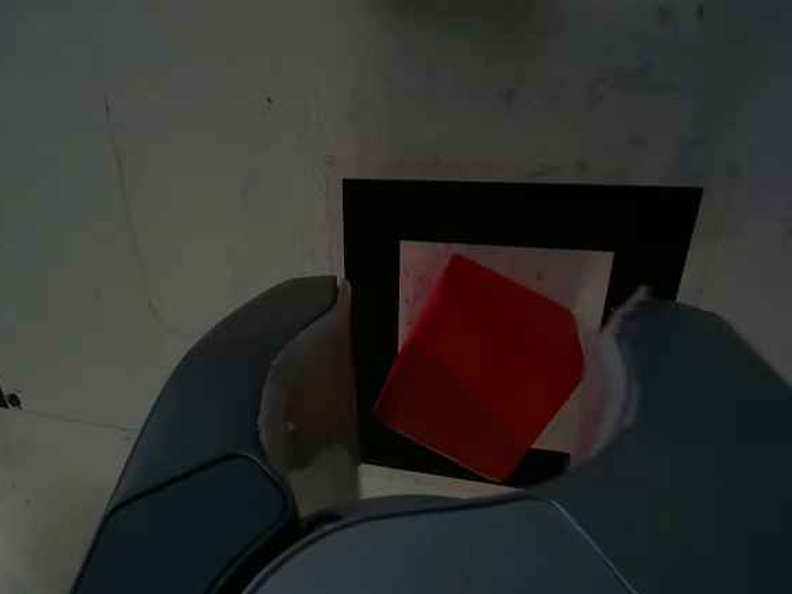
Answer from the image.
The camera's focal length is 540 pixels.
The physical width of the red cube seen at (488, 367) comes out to 4.0 cm.
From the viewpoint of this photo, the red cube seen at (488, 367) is 13.1 cm away.
